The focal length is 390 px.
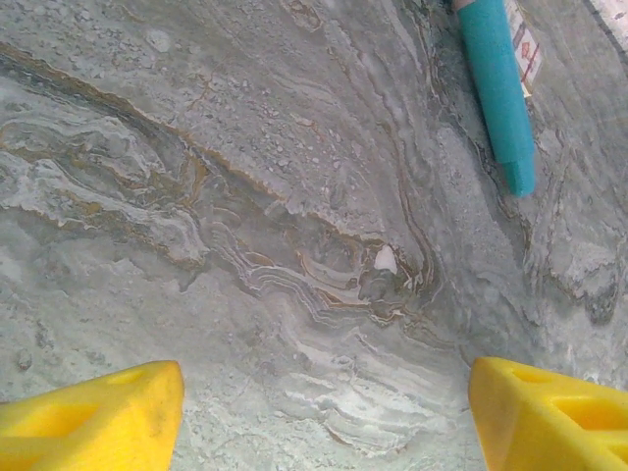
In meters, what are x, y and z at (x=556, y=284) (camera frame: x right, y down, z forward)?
(0.256, 0.052, 0.411)

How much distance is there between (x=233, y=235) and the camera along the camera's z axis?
19.5 cm

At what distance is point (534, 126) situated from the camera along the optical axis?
0.401m

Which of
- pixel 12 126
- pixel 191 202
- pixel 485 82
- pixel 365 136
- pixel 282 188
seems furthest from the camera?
pixel 485 82

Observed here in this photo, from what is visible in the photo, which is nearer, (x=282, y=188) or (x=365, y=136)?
(x=282, y=188)

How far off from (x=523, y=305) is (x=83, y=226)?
0.367 metres

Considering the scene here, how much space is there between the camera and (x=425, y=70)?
11.70 inches

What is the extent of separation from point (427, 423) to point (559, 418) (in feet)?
0.786

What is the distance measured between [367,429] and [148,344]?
0.483ft

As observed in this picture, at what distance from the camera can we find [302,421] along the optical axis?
0.698 ft

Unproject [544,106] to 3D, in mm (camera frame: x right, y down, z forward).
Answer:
(247, -142, 418)

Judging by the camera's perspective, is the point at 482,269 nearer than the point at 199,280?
No

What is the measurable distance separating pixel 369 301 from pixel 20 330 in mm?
179

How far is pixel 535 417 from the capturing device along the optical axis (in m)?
0.066

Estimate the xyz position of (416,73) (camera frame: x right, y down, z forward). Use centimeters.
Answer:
(7.4, -12.4, 29.0)

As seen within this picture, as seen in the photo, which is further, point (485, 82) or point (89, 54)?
point (485, 82)

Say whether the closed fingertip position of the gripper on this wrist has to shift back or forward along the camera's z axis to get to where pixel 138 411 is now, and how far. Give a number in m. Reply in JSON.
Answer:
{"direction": "back", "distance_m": 0.020}

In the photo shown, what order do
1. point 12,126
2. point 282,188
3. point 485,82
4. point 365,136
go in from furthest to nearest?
point 485,82
point 365,136
point 282,188
point 12,126

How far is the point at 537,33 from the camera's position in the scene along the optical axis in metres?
0.421

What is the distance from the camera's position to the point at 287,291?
0.212 meters

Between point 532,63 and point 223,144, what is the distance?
330 millimetres

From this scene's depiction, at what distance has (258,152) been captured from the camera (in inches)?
8.12

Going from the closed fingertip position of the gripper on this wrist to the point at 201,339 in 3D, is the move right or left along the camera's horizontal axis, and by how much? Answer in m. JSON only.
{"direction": "left", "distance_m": 0.057}

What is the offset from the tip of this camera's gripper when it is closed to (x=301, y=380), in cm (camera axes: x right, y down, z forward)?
(-1.1, 4.5, 12.1)

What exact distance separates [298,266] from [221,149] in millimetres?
75

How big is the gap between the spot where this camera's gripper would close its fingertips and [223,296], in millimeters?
109

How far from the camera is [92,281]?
0.157 meters
